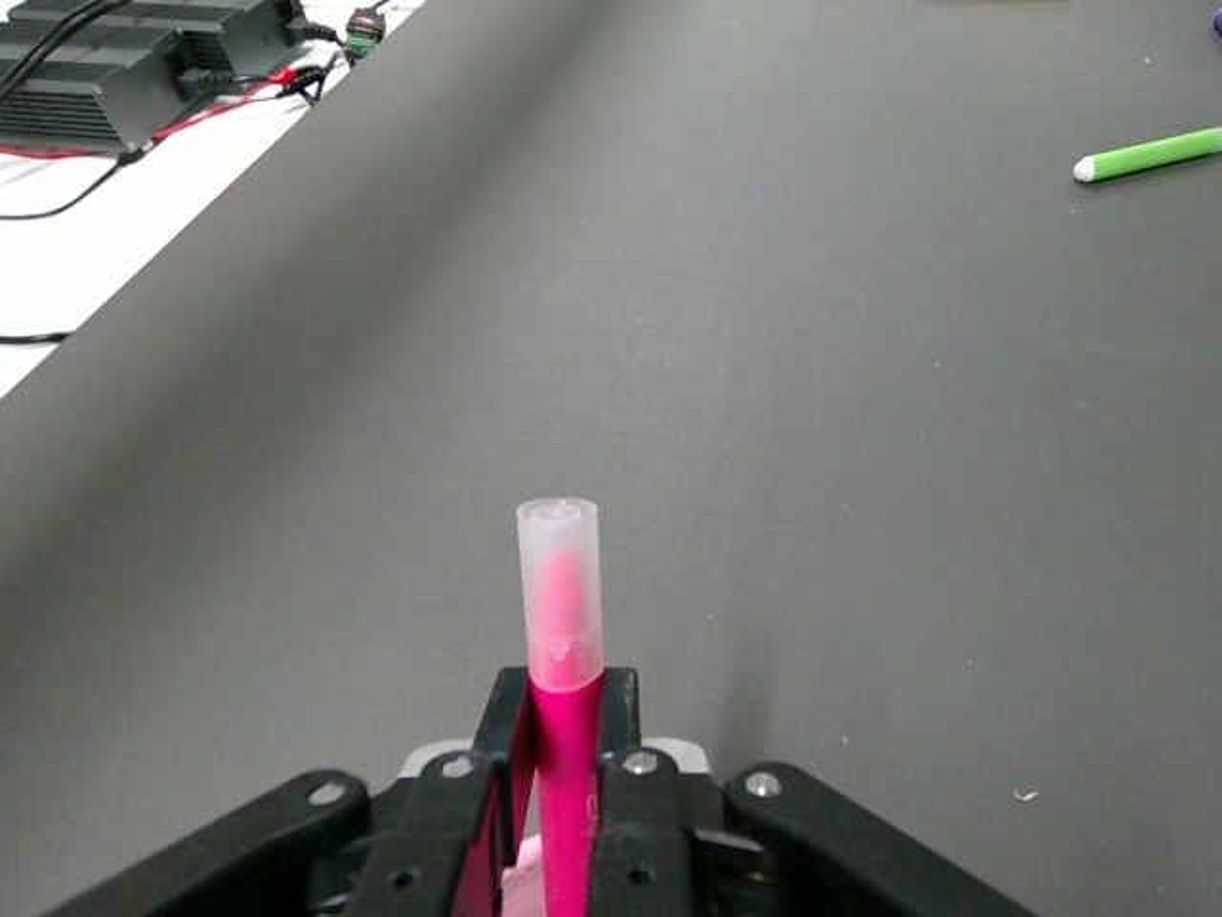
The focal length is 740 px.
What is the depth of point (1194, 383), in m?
0.364
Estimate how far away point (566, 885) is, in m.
0.150
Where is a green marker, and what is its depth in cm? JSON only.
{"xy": [1180, 148], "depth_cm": 47.8}
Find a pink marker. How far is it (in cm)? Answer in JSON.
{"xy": [558, 530], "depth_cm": 13.0}
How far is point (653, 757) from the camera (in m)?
0.120
